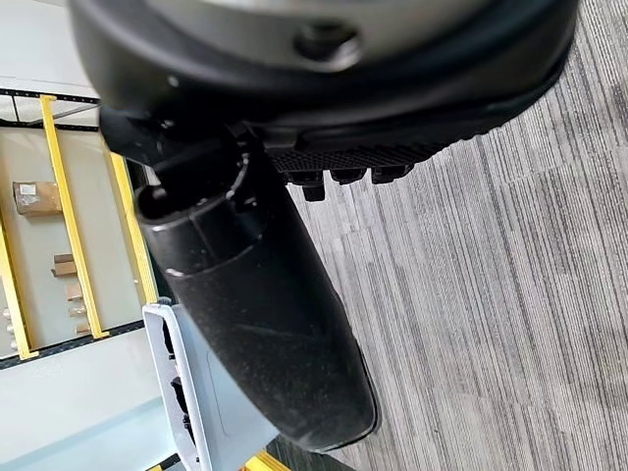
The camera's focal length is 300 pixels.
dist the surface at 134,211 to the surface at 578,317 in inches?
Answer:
About 26.3 in
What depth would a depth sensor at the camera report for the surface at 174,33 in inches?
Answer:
About 1.8 in
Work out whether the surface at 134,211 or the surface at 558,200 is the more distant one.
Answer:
The surface at 558,200
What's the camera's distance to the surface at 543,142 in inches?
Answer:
About 19.5 in
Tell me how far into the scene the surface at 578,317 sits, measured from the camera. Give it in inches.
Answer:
About 19.7 in
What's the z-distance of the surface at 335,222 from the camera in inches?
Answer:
About 36.8 in
